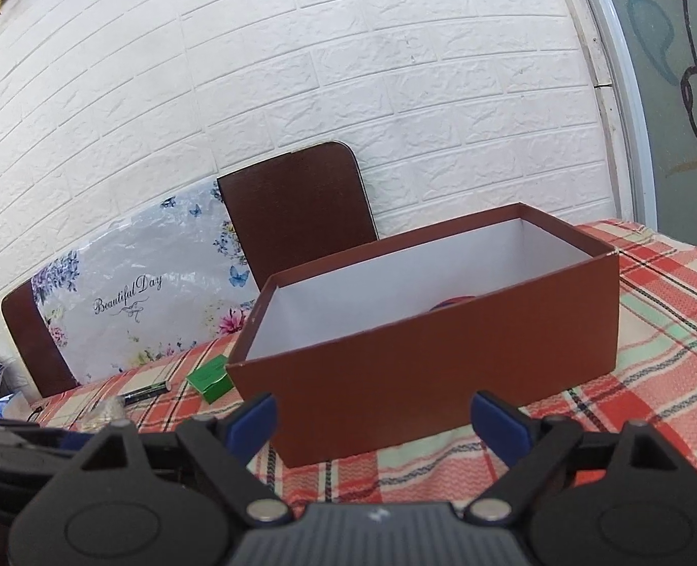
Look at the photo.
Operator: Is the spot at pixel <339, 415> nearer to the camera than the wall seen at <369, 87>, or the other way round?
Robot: The spot at pixel <339, 415>
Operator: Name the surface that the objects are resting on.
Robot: A table covered with a red plaid cloth
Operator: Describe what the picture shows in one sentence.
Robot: A robot gripper with two dark jaws and blue pads faces a large open reddish-brown box with a white interior, with a small green object, dark chair backs and a white brick-patterned wall behind it.
